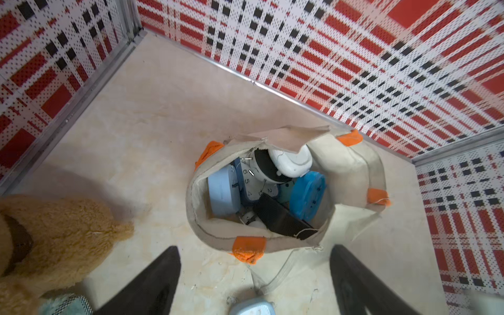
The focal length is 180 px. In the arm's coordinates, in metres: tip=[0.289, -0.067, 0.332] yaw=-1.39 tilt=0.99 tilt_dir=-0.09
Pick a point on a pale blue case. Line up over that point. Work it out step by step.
Pale blue case: at (222, 191)
Going straight down, the gripper lands at: (197, 252)
Offset right in the picture ≈ 0.021 m
Offset up in the picture ≈ 0.093 m
Picture right, in the arm's axes = (cos(yaw), sin(yaw)) = (cos(-1.39), sin(-1.39)) = (0.180, -0.984)
Picture up, in the arm's axes = (-sin(yaw), cos(yaw)) = (0.984, 0.180)
Move = offset right × picture right + offset up × picture up = 0.021 × (0.180, -0.984) + 0.093 × (0.984, 0.180) = (0.095, -0.004) m
Target = tip + move = (0.289, -0.067) + (0.095, -0.004) = (0.384, -0.071) m
Distance to move = √(0.095² + (-0.004)²) = 0.095 m
Lined up already (within 0.02 m)? 0.095 ≥ 0.02, so no
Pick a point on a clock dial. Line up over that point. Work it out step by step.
Clock dial: at (250, 180)
Going straight down, the gripper lands at: (197, 252)
Offset right in the picture ≈ 0.100 m
Offset up in the picture ≈ 0.145 m
Picture right, in the arm's axes = (cos(yaw), sin(yaw)) = (cos(-1.39), sin(-1.39)) = (0.180, -0.984)
Picture up, in the arm's axes = (-sin(yaw), cos(yaw)) = (0.984, 0.180)
Move = offset right × picture right + offset up × picture up = 0.100 × (0.180, -0.984) + 0.145 × (0.984, 0.180) = (0.161, -0.072) m
Target = tip + move = (0.289, -0.067) + (0.161, -0.072) = (0.450, -0.139) m
Distance to move = √(0.161² + (-0.072)²) = 0.176 m
Lined up already (within 0.02 m)? 0.176 ≥ 0.02, so no
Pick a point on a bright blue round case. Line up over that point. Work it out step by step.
Bright blue round case: at (308, 196)
Going straight down, the gripper lands at: (197, 252)
Offset right in the picture ≈ 0.194 m
Offset up in the picture ≈ 0.095 m
Picture right, in the arm's axes = (cos(yaw), sin(yaw)) = (cos(-1.39), sin(-1.39)) = (0.180, -0.984)
Picture up, in the arm's axes = (-sin(yaw), cos(yaw)) = (0.984, 0.180)
Move = offset right × picture right + offset up × picture up = 0.194 × (0.180, -0.984) + 0.095 × (0.984, 0.180) = (0.128, -0.174) m
Target = tip + move = (0.289, -0.067) + (0.128, -0.174) = (0.417, -0.241) m
Distance to move = √(0.128² + (-0.174)²) = 0.216 m
Lined up already (within 0.02 m)? 0.216 ≥ 0.02, so no
